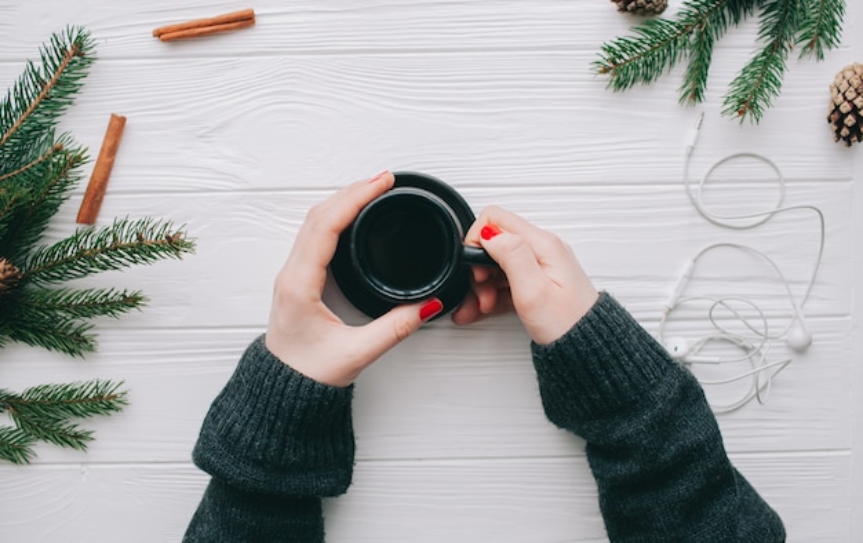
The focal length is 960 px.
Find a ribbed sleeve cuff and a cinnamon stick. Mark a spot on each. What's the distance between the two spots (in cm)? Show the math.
Ribbed sleeve cuff: pixel (277, 430), depth ≈ 69.9 cm
Cinnamon stick: pixel (101, 171), depth ≈ 74.2 cm
Difference across the image ≈ 24.1 cm
Depth difference = 74.2 - 69.9 = 4.3 cm
Straight-line distance = sqrt(difference across the image^2 + depth difference^2) = sqrt(24.1^2 + 4.3^2) = 24.5 cm
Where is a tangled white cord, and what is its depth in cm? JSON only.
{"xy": [734, 305], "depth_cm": 75.5}
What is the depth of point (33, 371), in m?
0.76
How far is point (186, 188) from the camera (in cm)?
75.0
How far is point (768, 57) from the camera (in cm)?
73.0
